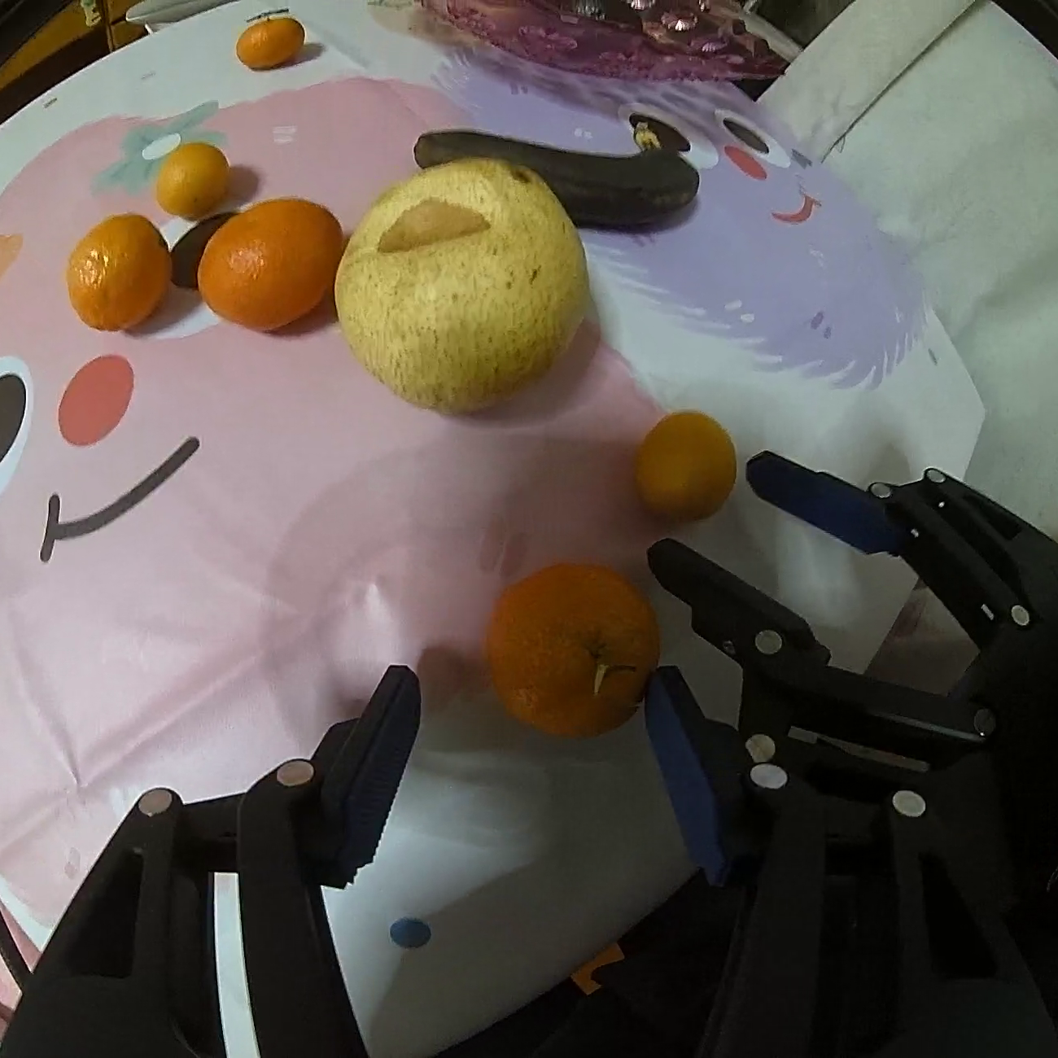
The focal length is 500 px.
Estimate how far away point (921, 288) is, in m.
0.273
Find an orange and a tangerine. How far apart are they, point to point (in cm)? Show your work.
Orange: at (573, 648), depth ≈ 11.0 cm
Tangerine: at (266, 269), depth ≈ 10.8 cm
Gap in the image plane ≈ 12.8 cm
Depth gap = 11.0 − 10.8 = 0.2 cm
Distance = √(gap in the image plane² + depth gap²) = √(12.8² + 0.2²) = 12.8 cm
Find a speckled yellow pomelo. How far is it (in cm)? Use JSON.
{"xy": [460, 277], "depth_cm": 9.4}
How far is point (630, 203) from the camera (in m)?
0.160
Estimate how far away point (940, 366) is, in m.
0.256
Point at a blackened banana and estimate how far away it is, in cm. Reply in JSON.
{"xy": [641, 189], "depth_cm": 15.7}
